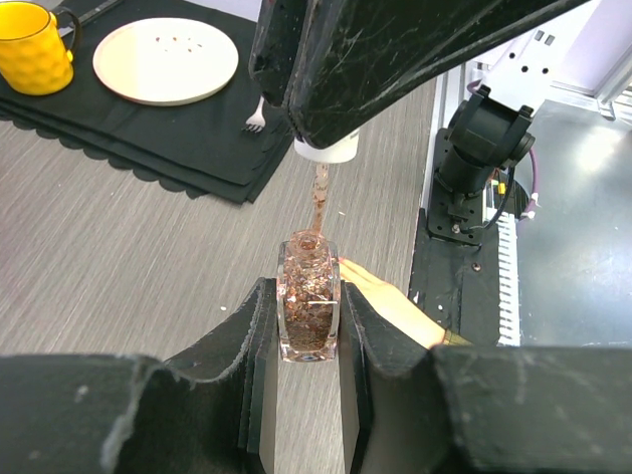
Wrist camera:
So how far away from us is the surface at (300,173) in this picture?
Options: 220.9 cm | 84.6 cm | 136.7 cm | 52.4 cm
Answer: 52.4 cm
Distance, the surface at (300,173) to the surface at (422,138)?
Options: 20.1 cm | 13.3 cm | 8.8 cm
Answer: 20.1 cm
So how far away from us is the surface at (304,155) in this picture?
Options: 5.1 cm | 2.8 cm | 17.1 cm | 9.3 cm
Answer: 9.3 cm
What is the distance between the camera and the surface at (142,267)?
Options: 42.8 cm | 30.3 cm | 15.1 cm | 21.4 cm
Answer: 42.8 cm
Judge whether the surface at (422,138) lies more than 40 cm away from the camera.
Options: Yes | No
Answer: Yes
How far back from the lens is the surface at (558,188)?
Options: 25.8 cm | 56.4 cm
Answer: 56.4 cm
